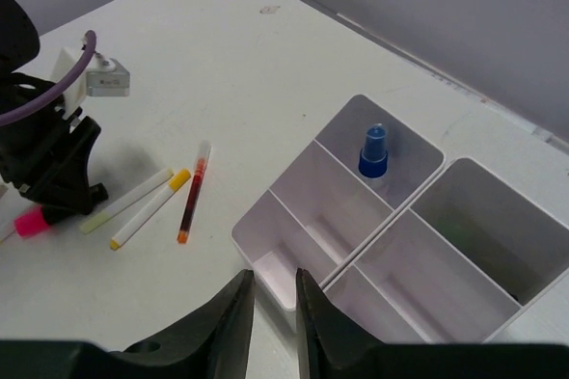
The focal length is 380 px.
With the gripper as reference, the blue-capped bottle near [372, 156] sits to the right.
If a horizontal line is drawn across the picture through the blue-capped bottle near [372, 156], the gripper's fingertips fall below it.
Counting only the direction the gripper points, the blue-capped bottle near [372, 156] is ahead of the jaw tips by 14.9 centimetres.
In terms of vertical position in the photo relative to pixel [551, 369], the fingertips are further up.
